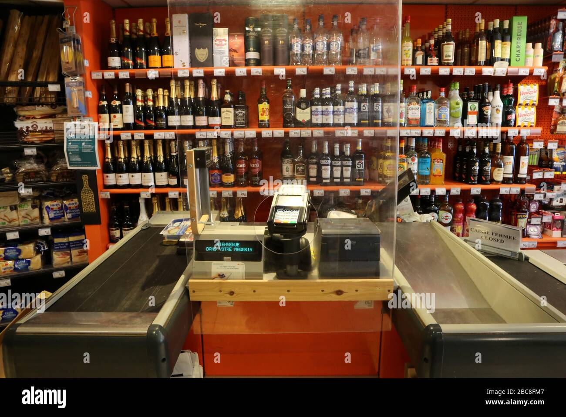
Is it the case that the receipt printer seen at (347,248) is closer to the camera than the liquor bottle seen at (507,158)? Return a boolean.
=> True
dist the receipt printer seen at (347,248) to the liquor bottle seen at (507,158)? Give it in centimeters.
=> 213.1 centimeters.
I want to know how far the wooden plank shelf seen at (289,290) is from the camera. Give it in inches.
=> 62.3 inches.
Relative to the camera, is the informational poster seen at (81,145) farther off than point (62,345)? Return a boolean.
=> True
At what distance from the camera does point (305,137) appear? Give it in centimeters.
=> 171.7 centimeters.
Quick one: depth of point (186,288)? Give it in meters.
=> 1.630 meters.
